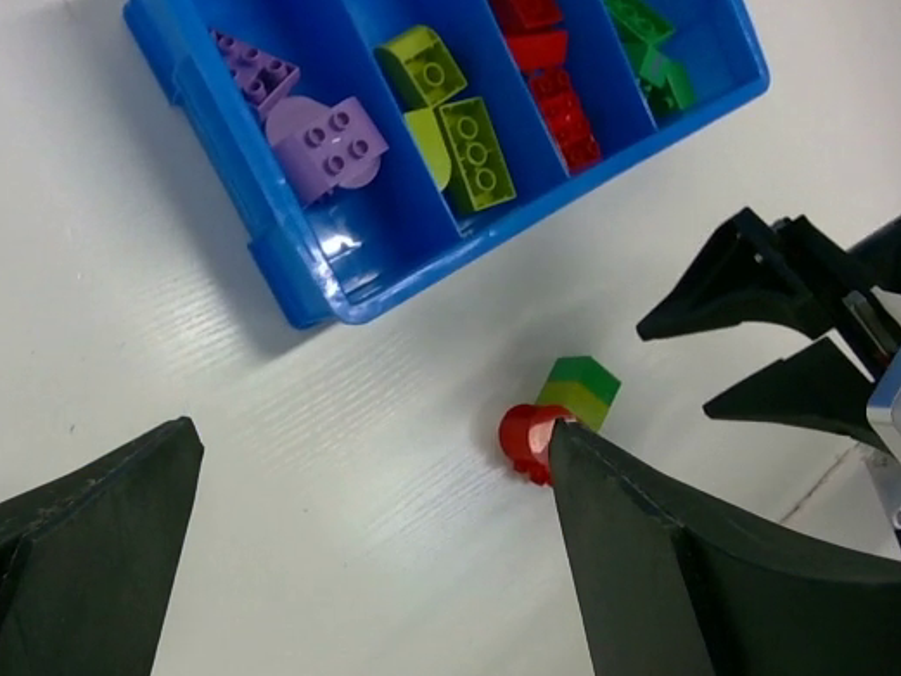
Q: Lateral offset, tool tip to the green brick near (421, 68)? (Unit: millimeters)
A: right: 20
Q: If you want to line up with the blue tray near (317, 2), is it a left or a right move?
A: left
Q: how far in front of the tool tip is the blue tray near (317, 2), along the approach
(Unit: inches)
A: 11.0
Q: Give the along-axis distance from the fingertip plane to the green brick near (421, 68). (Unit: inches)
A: 12.0
